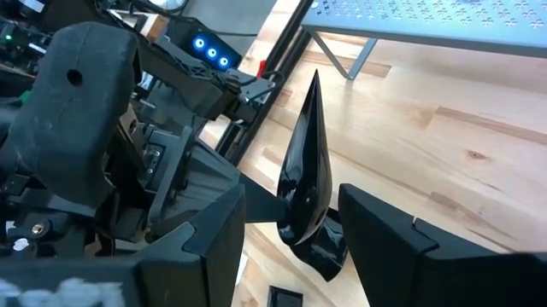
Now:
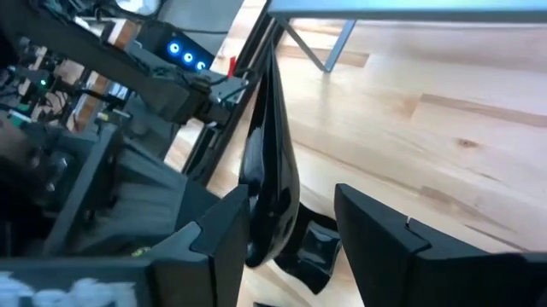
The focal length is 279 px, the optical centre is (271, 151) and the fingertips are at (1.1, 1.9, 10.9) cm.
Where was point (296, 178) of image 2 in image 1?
[329, 177]
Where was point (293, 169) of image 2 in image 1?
[328, 169]
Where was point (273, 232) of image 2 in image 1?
[309, 220]
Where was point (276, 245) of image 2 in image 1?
[309, 231]
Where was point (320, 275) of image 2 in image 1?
[332, 265]
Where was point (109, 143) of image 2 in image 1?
[187, 141]
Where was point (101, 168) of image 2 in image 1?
[181, 160]
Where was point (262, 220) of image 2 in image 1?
[299, 210]
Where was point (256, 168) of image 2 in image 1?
[296, 167]
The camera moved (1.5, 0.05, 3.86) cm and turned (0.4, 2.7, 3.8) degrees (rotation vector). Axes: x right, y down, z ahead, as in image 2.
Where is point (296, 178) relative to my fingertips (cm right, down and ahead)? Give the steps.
Match in image 1: (329, 177)
Lens distortion: small
Without the rotation = (329, 177) rotated by (-0.4, -2.7, -3.8) degrees = (317, 175)
Shift in x = 317 - 296 = 21 px
Pixels from centre = 317 - 271 = 46 px
Depth = (focal length * move right - pixels from centre * move ahead) / shift = (279 * 1.5 - 46 * 3.86) / 21 = (418.5 - 177.56) / 21 = 240.94 / 21 = 11.5 cm
Right of the camera = (x - centre x) * depth / focal length = (296 - 271) * 11.5 / 279 = 1.0 cm
Down from the camera = (y - centre y) * depth / focal length = (178 - 151) * 11.5 / 279 = 1.1 cm
Offset = (right, down, depth) - fingertips = (1.0, 1.1, 11.5) - (1.1, 1.9, 10.9) = (-0.1, -0.8, 0.6) cm
Between the fingers? maybe
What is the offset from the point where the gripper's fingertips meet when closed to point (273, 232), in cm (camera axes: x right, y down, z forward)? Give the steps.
Match in image 1: (309, 220)
Lens distortion: small
Without the rotation = (309, 220) rotated by (-0.4, -2.7, -3.8) degrees = (300, 219)
Shift in x = 300 - 273 = 27 px
Pixels from centre = 300 - 271 = 29 px
Depth = (focal length * move right - pixels from centre * move ahead) / shift = (279 * 1.5 - 29 * 3.86) / 27 = (418.5 - 111.94) / 27 = 306.56 / 27 = 11.4 cm
Right of the camera = (x - centre x) * depth / focal length = (273 - 271) * 11.4 / 279 = 0.1 cm
Down from the camera = (y - centre y) * depth / focal length = (232 - 151) * 11.4 / 279 = 3.3 cm
Offset = (right, down, depth) - fingertips = (0.1, 3.3, 11.4) - (1.1, 1.9, 10.9) = (-1.0, 1.4, 0.5) cm
Between the fingers? maybe
